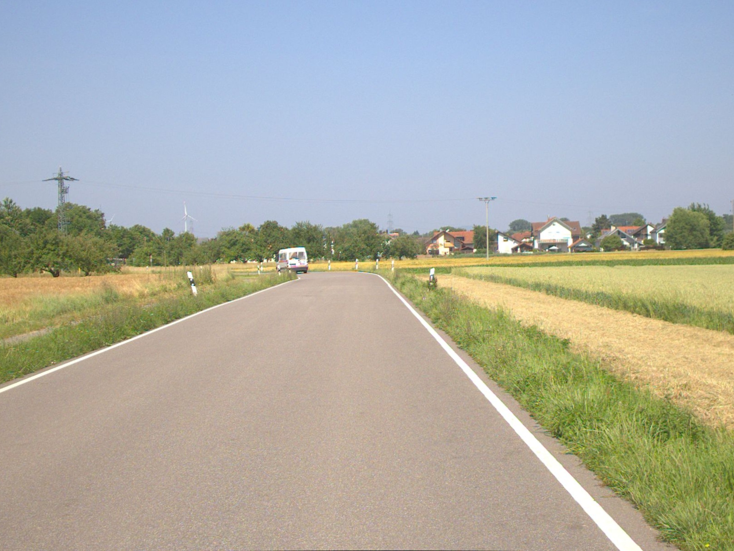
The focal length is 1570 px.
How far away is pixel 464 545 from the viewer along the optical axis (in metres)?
8.06

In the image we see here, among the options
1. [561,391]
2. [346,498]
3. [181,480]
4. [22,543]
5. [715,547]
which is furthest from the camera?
[561,391]

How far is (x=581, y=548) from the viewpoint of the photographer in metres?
7.95

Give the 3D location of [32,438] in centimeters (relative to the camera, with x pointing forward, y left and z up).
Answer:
(1315, 279, -135)

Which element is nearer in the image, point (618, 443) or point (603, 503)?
point (603, 503)

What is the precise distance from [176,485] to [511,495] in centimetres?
214

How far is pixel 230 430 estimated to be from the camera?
12996mm

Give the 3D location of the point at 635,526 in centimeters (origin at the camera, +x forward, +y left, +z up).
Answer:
(868, -148, -138)

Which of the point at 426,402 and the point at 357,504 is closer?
the point at 357,504

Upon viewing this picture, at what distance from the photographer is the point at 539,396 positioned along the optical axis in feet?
50.8

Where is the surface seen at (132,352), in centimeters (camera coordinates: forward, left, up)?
(2454, 366, -119)

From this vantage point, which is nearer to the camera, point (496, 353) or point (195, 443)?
point (195, 443)

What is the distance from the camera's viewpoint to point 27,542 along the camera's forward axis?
8283 mm

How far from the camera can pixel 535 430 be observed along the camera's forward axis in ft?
43.5

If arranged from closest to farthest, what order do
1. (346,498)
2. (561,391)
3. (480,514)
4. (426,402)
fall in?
(480,514) < (346,498) < (561,391) < (426,402)

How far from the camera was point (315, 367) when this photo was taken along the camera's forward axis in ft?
65.2

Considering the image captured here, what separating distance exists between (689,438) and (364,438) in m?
2.87

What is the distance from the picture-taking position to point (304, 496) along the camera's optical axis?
9.68m

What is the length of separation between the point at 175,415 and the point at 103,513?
5317mm

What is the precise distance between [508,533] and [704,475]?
1.31 m

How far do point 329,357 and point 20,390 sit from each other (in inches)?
201

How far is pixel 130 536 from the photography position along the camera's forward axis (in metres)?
8.39

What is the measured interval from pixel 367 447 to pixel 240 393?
4640 millimetres
